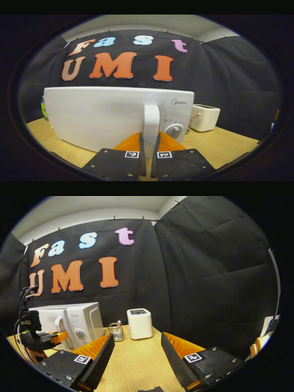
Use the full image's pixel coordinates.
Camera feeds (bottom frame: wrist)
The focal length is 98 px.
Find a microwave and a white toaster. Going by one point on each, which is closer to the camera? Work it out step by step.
Microwave: pixel (73, 322), depth ≈ 30.6 cm
White toaster: pixel (139, 323), depth ≈ 46.9 cm
Compare the depths: 30.6 < 46.9
Closer to the camera: microwave
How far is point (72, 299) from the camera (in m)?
0.71
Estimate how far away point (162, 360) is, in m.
0.27
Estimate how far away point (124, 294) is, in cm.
80.4
